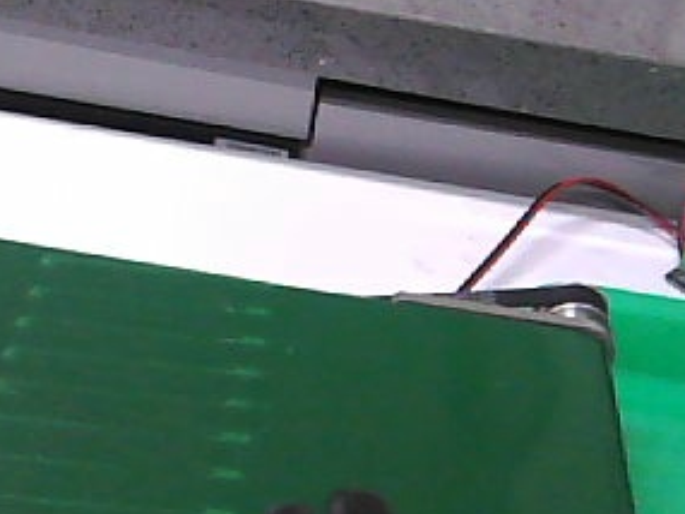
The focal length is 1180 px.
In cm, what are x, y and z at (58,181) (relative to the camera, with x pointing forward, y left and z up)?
(55.0, 13.2, 3.5)

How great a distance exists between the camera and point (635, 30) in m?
0.56

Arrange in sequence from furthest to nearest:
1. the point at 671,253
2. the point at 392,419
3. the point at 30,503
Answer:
1. the point at 671,253
2. the point at 392,419
3. the point at 30,503

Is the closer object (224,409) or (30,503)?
(30,503)

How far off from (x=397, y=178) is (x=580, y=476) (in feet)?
0.86

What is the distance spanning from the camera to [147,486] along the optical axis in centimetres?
33.3

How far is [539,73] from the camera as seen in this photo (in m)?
0.54

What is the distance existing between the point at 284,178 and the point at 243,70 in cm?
5.6

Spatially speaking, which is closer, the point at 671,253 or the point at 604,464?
the point at 604,464

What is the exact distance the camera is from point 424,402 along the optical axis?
37.6 cm

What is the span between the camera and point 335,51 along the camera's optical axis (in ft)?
1.79

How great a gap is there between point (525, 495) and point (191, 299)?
0.419 feet

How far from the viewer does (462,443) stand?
1.195 ft

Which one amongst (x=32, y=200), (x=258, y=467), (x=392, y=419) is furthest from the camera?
(x=32, y=200)

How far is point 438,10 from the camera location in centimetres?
54.2

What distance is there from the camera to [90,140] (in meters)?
0.58

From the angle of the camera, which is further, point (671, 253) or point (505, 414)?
point (671, 253)

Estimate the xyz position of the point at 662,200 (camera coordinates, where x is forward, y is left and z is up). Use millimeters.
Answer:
(597, -160, 28)

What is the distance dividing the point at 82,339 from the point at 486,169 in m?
0.28

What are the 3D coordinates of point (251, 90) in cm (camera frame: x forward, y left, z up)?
(58.1, 4.5, 8.2)

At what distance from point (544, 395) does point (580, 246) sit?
199 millimetres

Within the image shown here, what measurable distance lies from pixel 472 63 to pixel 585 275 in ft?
0.37

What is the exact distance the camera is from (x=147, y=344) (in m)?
0.38
